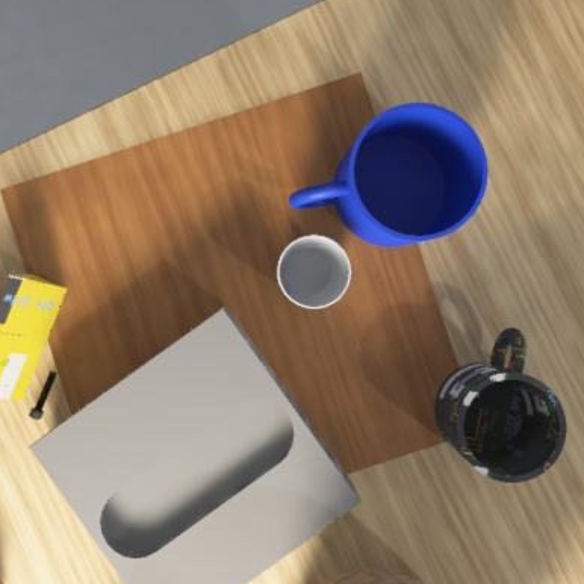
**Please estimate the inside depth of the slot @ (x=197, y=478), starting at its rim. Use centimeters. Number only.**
1.3

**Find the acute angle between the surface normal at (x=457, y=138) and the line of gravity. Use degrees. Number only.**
90

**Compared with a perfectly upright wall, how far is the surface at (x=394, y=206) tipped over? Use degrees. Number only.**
90

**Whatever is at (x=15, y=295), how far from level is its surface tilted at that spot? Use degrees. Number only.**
60

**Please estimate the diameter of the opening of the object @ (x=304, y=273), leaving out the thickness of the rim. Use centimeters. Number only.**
4.7

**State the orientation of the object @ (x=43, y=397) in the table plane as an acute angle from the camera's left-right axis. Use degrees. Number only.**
68

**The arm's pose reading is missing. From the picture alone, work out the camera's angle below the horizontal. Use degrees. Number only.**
87

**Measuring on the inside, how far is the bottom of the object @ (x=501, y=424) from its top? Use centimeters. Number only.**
6.0

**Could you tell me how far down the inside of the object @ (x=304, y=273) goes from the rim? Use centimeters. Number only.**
5.8

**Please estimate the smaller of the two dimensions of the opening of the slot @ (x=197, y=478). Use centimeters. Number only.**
4.9

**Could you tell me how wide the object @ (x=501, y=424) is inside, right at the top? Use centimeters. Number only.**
6.3

